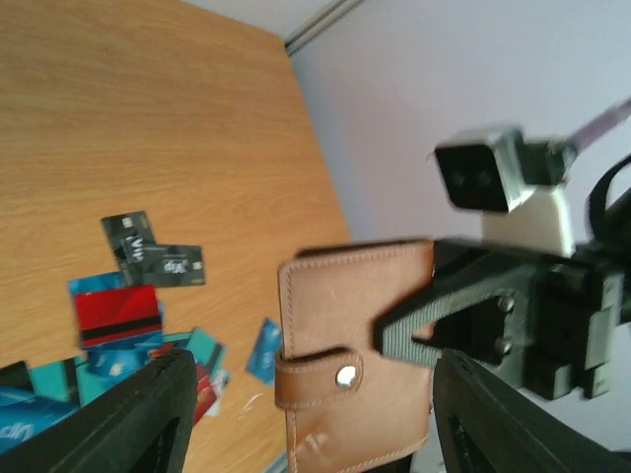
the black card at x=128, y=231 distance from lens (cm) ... 44.7
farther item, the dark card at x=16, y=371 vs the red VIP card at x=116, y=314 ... red VIP card
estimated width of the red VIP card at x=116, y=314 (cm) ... 5.4
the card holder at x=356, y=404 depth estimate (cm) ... 17.1
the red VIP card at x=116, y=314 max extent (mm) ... 80
